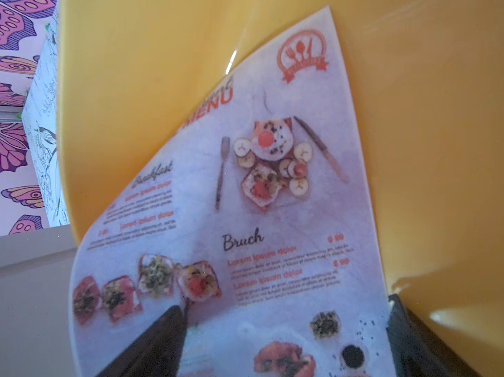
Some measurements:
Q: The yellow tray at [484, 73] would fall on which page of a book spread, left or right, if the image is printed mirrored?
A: left
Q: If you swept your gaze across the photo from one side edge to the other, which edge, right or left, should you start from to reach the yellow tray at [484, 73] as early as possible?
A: right
